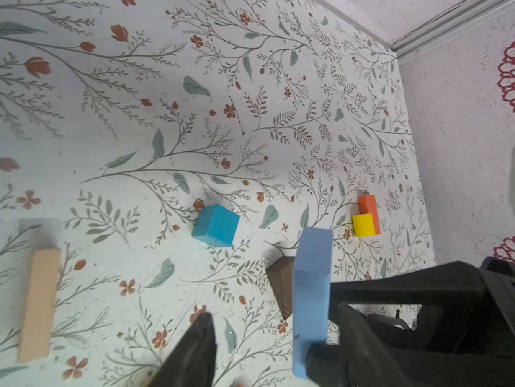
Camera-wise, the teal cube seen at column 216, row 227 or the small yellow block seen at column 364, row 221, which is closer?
teal cube

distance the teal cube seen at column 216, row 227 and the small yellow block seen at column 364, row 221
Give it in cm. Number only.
25.3

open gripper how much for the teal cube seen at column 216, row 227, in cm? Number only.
3.8

